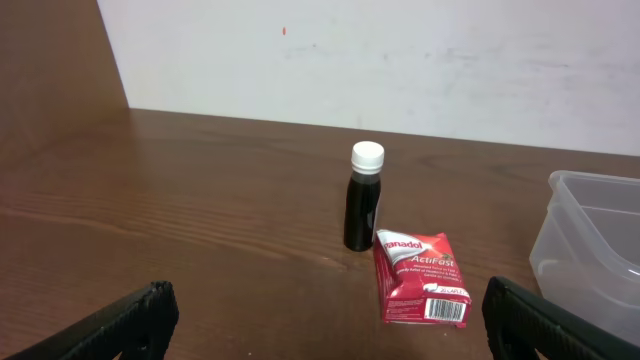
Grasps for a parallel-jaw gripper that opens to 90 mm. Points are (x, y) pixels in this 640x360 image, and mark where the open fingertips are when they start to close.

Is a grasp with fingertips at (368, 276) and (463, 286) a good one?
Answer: Yes

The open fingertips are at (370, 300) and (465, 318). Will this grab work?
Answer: Yes

